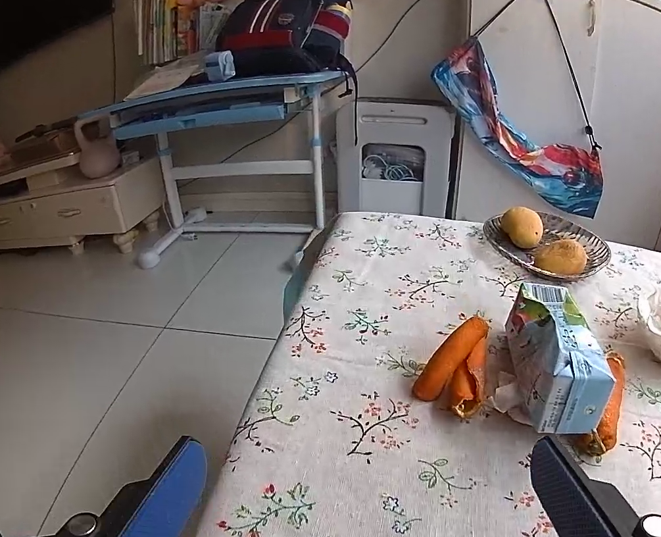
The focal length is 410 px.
1. quick q: the small tissue scrap near <504, 396> under 300 millimeters from the cam?
Options: No | Yes
Yes
2. how far is it the small tissue scrap near <504, 396> to the point at <110, 127>
Options: 2931 millimeters | 1929 millimeters | 1270 millimeters
1270 millimeters
3. What depth would a depth sensor at the camera report for the point at <110, 127>?
Options: 1072 millimeters | 1526 millimeters
1072 millimeters
4. what is distance of the point at <113, 140> to the camera
Options: 2416 millimeters | 1321 millimeters
1321 millimeters
5. does the camera sit more than 2800 millimeters from the point at <126, 287>
Options: No | Yes
No
